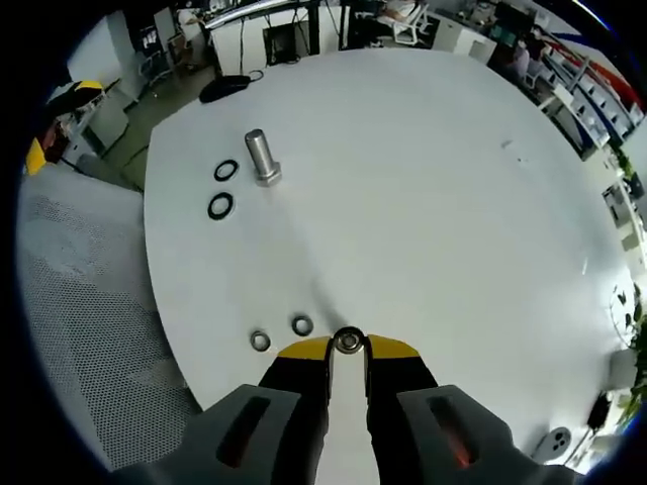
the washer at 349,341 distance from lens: 118 millimeters
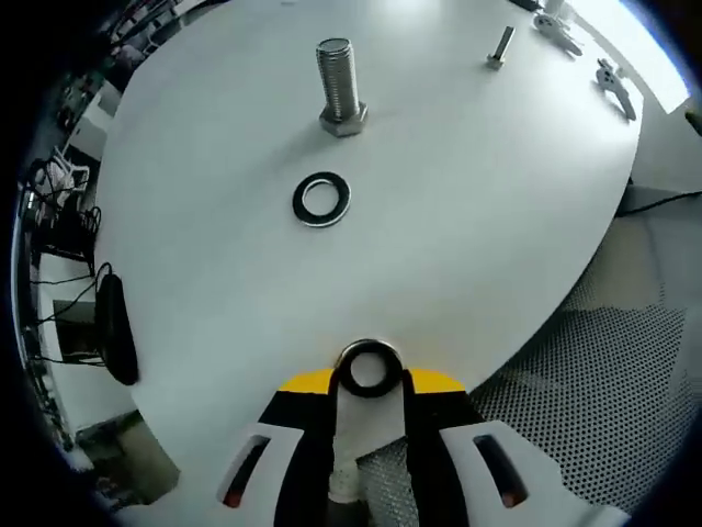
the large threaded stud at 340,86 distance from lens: 100 millimeters
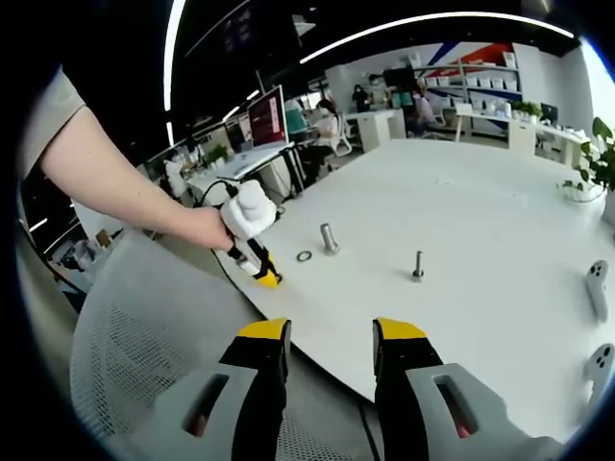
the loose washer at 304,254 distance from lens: 448 millimeters
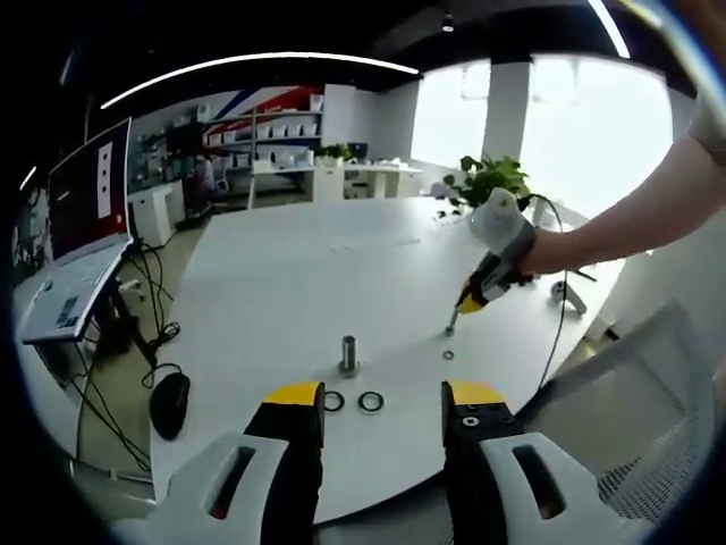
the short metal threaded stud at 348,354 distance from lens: 314 millimeters
